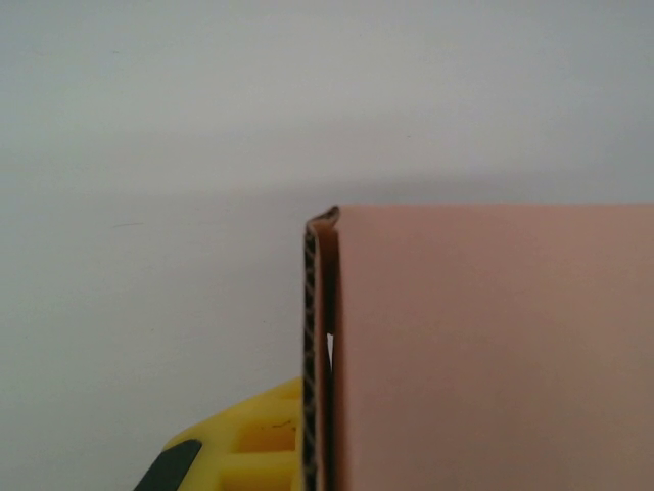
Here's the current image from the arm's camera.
[request] Quick one: the point at (496,19) nearer the lens than the point at (69,178)? True or false?
[reply] False
[request] Quick one: the point at (299,63) nearer the lens than the point at (167,282)? True or false?
[reply] False
[request] Quick one: the point at (190,93) nearer the lens than the point at (234,325)? True or false?
[reply] False
[request] Looking at this photo, what's the depth of the point at (205,54)?
[reply] Roughly 33.1 cm
